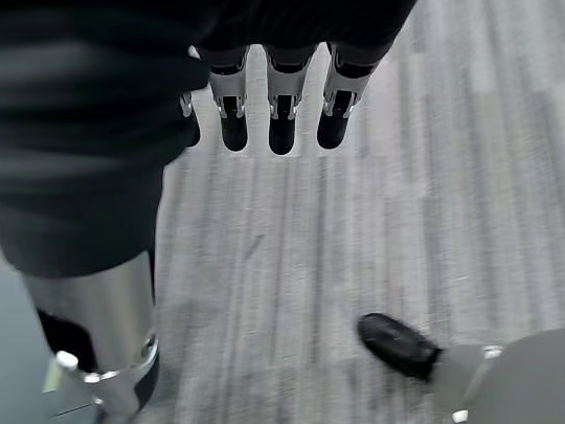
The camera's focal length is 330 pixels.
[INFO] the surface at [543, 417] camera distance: 205 mm.
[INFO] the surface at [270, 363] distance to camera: 519 mm.
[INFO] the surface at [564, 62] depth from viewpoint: 692 mm.
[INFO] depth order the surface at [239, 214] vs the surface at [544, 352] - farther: The surface at [239, 214].
